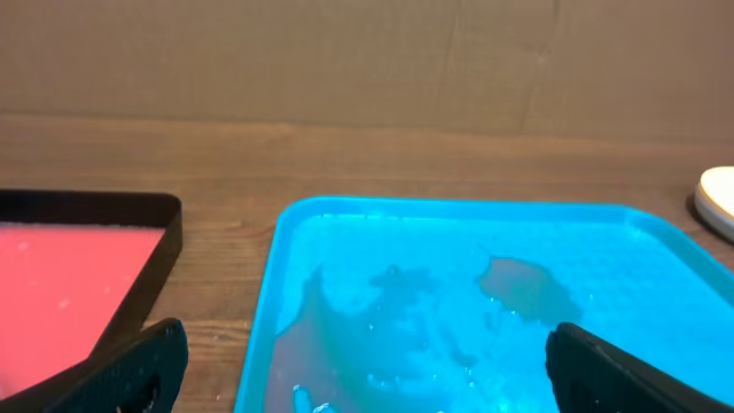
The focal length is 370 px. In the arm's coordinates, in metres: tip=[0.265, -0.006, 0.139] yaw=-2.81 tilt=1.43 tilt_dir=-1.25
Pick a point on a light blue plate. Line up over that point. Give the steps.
Light blue plate: pixel (419, 291)
Going straight down, the gripper lands: below the picture
Offset right in the picture ≈ 0.054 m
Offset up in the picture ≈ 0.156 m
Picture right, in the arm's axes = (cos(yaw), sin(yaw)) = (cos(-2.81), sin(-2.81)) = (-0.946, -0.326)
Picture up, in the arm's axes = (-sin(yaw), cos(yaw)) = (0.326, -0.946)
Move = offset right × picture right + offset up × picture up = 0.054 × (-0.946, -0.326) + 0.156 × (0.326, -0.946) = (0.000, -0.165) m
Target = tip + move = (0.265, -0.006) + (0.000, -0.165) = (0.265, -0.171) m
Distance to move = √(0.000² + (-0.165)²) = 0.165 m
Lined up before moving (within 0.02 m)? 0.165 ≥ 0.02, so no
